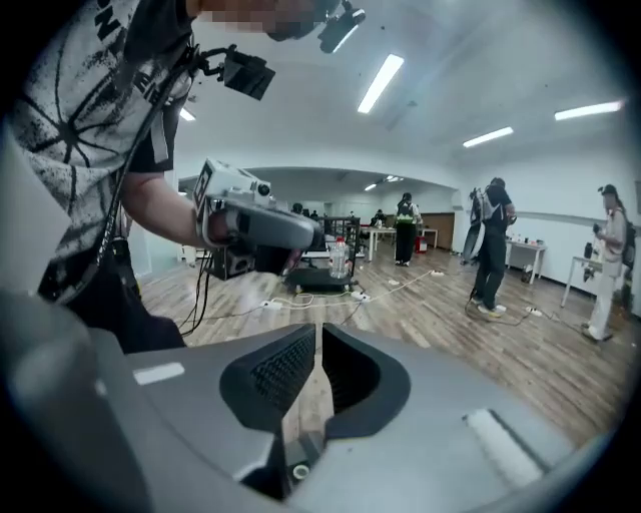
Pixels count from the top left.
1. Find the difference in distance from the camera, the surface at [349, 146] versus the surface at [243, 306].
6.2 ft.
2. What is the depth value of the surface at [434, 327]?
4.3 ft.
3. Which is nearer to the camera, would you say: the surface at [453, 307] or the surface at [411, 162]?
The surface at [453, 307].
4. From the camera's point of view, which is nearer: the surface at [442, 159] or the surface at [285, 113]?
The surface at [285, 113].
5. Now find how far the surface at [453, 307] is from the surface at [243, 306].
8.9 ft.
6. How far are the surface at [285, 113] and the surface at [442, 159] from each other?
15.9 ft.
